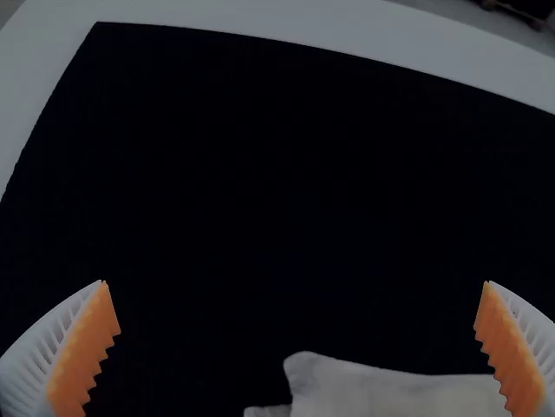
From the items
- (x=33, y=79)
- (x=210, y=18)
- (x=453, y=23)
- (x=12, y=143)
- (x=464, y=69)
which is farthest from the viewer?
(x=453, y=23)

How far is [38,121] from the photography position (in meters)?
0.519

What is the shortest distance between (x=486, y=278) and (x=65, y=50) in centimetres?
68.2

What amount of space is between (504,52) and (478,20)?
2.081m

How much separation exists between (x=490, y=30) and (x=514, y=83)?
7.018 ft

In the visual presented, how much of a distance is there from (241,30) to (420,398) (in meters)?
0.600

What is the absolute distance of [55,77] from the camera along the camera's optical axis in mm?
576

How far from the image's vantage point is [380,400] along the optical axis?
418mm

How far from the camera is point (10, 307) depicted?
1.249 feet

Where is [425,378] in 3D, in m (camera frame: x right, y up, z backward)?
(0.123, -0.161, -0.440)

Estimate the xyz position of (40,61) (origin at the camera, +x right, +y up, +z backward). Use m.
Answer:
(-0.406, 0.241, -0.592)

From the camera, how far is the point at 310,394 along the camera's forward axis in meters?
0.407

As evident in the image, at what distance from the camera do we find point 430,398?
426mm

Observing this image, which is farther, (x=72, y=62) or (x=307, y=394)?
(x=72, y=62)

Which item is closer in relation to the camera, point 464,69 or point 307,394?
point 307,394

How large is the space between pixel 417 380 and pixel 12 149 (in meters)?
0.541

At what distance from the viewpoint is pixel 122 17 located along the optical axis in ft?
2.255

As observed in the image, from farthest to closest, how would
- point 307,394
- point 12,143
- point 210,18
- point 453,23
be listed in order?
point 453,23, point 210,18, point 12,143, point 307,394

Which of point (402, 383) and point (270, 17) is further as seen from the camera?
point (270, 17)

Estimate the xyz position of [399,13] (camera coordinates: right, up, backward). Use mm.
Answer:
(198, 417, -882)

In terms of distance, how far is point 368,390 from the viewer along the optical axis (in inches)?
16.59

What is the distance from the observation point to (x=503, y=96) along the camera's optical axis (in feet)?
2.563

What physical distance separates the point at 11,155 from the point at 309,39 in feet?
1.648
